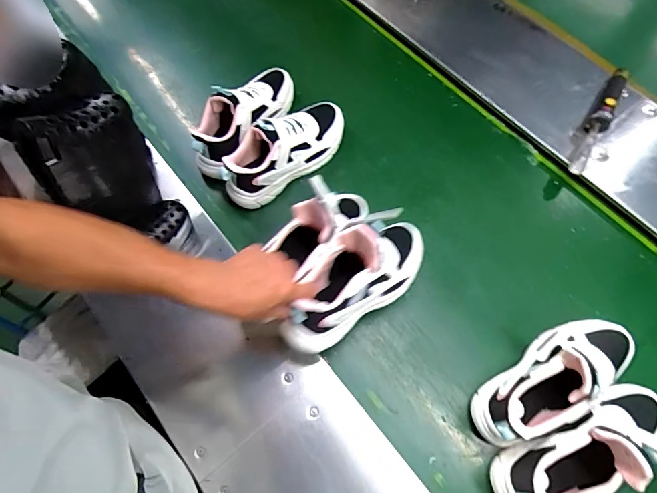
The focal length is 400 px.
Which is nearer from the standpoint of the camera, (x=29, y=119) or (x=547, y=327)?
(x=29, y=119)

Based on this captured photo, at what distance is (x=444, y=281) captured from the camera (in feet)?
2.294

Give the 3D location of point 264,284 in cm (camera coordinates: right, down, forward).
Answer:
(-7.4, 4.4, 45.9)

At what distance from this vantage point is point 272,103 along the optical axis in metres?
0.774

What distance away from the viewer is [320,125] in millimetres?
748

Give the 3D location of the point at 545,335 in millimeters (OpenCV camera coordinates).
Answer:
(340, 140, 624)

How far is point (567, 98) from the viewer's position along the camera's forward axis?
817mm

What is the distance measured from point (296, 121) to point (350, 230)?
291mm

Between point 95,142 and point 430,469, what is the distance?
644 mm

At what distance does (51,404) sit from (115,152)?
0.384 meters

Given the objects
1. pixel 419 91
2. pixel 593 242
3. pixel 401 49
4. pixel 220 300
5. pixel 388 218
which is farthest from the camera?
pixel 401 49

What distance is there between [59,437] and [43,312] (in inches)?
54.13

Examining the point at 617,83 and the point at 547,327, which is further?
the point at 617,83

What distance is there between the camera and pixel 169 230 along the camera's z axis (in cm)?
62.4

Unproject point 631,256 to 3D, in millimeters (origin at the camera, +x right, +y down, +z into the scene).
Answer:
(519, 17, 682)

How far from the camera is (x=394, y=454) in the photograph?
1.827 feet

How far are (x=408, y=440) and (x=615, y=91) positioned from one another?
73.2 centimetres

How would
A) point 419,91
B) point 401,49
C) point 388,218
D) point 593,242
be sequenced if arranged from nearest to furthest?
1. point 388,218
2. point 593,242
3. point 419,91
4. point 401,49

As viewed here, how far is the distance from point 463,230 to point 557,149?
227mm

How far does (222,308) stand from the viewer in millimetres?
442

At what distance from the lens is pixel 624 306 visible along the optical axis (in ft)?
2.144

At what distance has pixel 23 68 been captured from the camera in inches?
31.77
